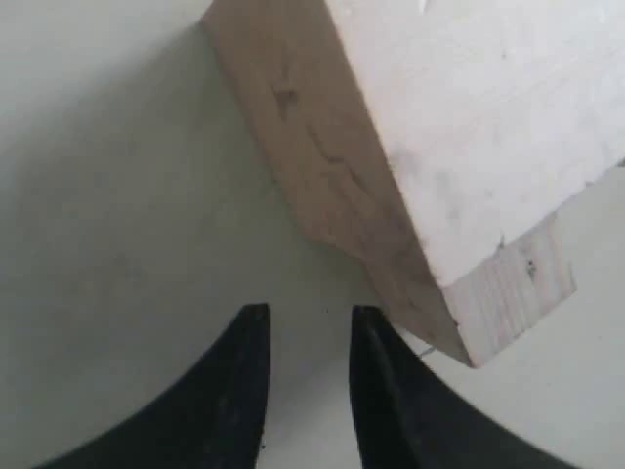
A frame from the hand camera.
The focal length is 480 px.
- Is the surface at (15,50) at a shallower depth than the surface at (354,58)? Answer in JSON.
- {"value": false}
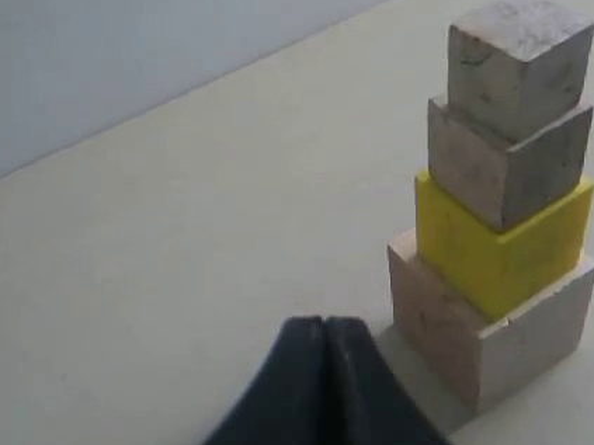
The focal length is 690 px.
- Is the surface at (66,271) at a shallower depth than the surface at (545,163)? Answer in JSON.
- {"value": false}
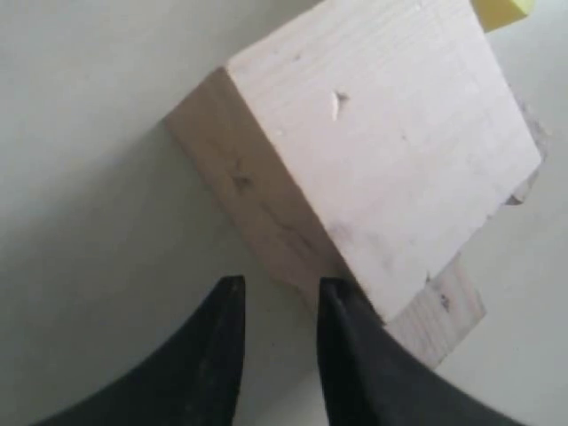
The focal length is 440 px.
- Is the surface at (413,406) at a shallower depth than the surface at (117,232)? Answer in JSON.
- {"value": true}
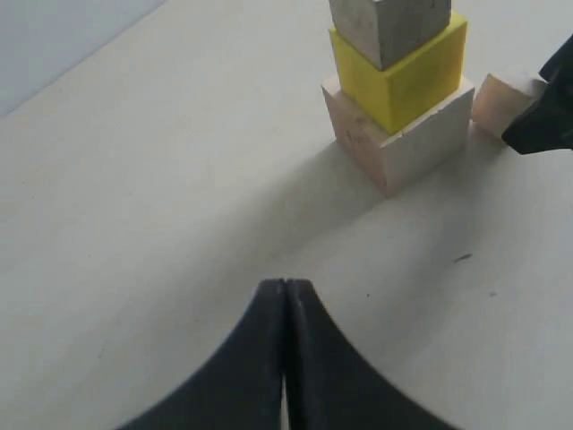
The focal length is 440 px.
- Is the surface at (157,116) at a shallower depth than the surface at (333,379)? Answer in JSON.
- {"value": false}
